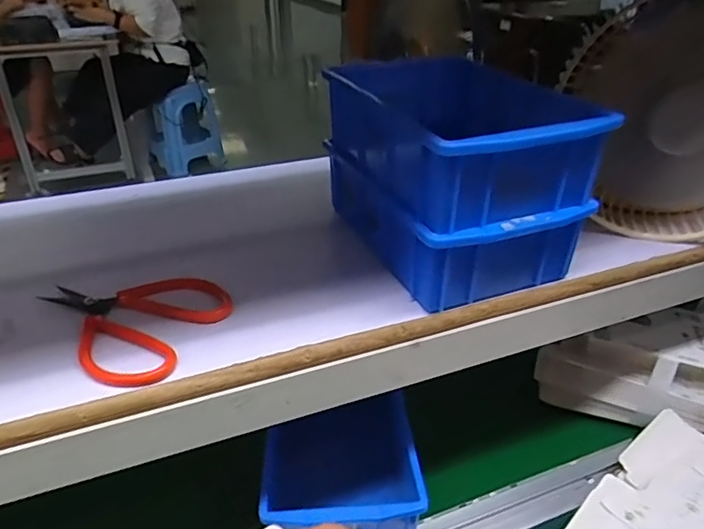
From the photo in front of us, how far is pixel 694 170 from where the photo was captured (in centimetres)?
47.2

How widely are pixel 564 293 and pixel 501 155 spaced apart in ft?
0.471

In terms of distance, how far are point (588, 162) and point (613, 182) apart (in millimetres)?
149

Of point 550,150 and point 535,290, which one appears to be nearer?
point 550,150

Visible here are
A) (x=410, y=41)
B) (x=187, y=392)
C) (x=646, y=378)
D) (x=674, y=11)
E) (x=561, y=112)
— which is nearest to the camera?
(x=187, y=392)

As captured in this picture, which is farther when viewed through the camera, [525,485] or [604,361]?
[604,361]

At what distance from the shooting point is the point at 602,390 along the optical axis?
575mm

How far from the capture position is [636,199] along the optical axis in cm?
48.5

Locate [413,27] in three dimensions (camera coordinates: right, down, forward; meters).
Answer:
(0.124, -0.480, 1.128)

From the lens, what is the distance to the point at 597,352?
58.8 centimetres

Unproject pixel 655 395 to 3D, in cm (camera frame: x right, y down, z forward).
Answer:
(30.5, 13.2, 56.0)

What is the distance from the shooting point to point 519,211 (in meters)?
0.356

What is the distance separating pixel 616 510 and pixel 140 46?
259.9cm

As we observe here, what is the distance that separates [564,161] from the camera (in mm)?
350

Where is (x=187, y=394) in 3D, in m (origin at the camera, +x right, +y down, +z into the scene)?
(-0.096, 0.076, 0.325)

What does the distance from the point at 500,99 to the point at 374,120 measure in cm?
12.0

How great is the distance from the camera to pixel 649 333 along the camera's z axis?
1.866ft

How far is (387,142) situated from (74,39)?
2.421 metres

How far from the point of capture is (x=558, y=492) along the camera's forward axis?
1.741ft

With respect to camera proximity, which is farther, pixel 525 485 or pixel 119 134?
pixel 119 134

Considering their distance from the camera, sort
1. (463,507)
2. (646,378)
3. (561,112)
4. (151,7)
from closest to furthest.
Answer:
1. (561,112)
2. (463,507)
3. (646,378)
4. (151,7)

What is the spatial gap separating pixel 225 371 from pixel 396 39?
101.9cm

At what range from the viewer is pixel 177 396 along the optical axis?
0.323m
